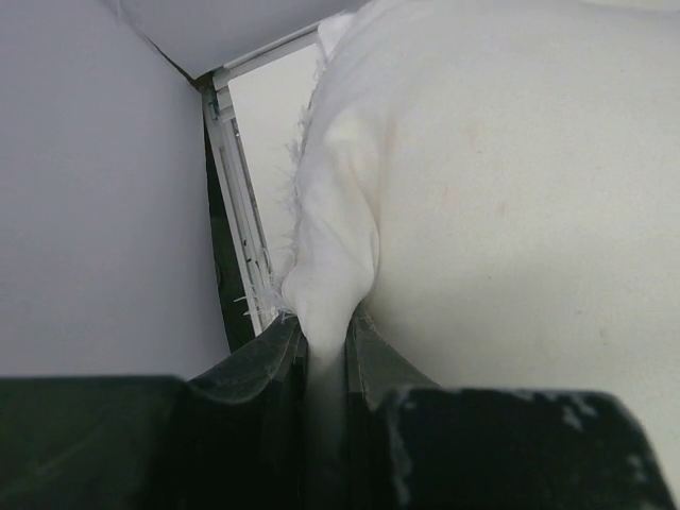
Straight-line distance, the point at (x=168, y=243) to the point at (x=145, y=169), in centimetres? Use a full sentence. From the point at (x=168, y=243) to the point at (x=145, y=169) it is 8.1 centimetres.
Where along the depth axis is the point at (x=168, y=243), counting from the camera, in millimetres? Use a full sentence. Relative to the camera, the point at (x=168, y=243) sits at a depth of 456 millimetres.
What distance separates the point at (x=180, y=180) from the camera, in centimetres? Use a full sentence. From the viewpoint of this photo, the point at (x=180, y=180) is 49.8 centimetres away.
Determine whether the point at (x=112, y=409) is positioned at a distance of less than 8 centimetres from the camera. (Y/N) Y
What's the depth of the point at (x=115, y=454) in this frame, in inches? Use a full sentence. The point at (x=115, y=454) lies at roughly 1.3 inches from the camera.
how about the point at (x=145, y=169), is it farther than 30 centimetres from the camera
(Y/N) Y
